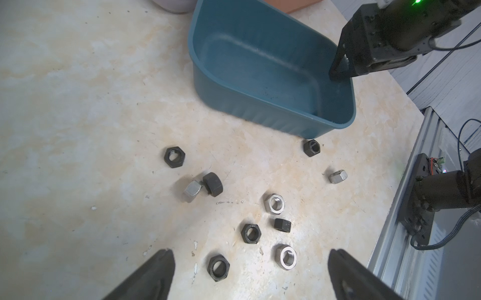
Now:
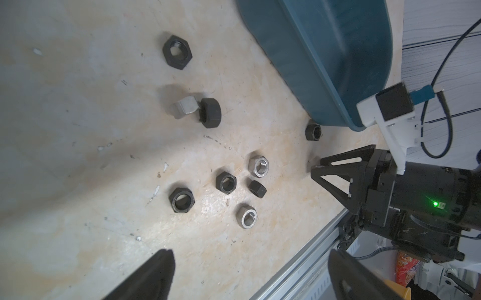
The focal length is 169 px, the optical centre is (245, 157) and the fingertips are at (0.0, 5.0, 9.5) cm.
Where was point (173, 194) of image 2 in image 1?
[209, 265]
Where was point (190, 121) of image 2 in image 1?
[202, 198]
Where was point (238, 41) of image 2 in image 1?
[214, 122]
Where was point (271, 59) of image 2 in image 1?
[244, 118]
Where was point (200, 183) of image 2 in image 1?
[229, 245]
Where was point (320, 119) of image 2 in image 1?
[310, 135]
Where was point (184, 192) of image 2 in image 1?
[217, 259]
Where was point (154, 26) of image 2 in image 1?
[155, 149]
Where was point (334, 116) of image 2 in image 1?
[318, 127]
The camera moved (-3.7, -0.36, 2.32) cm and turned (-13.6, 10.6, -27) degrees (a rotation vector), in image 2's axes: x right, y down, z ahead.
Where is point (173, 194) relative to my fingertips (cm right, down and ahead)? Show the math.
Match in image 1: (209, 265)
Lens distortion: small, but non-square pixels can throw off triangulation
Estimated depth ≈ 15.7 cm
Right of the camera ≈ -6.8 cm
Down from the camera ≈ 3.2 cm
From the fingertips = (right, down, depth) - fingertips = (-6.8, 3.2, 15.7) - (0.0, 5.0, 9.5) = (-6.8, -1.8, 6.2) cm
Between the fingers? no
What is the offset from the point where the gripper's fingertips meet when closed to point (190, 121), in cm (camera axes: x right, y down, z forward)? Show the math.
Match in image 1: (202, 198)
Lens distortion: small
Corrected for the turn = (202, 198) rotated by (13.6, -10.6, 27) degrees = (163, 127)
Shift in x = 163 - 190 = -27 px
Pixels from centre = 163 - 245 = -82 px
Depth = (focal length * move right - pixels from centre * move ahead) / shift = (169 * (-3.7) - (-82) * 2.32) / (-27) = (-625.3 - (-190.24)) / (-27) = -435.06 / (-27) = 16.1 cm
Right of the camera ≈ -5.3 cm
Down from the camera ≈ -3.2 cm
From the fingertips = (right, down, depth) - fingertips = (-5.3, -3.2, 16.1) - (0.0, 5.0, 9.5) = (-5.3, -8.2, 6.6) cm
Between the fingers? no
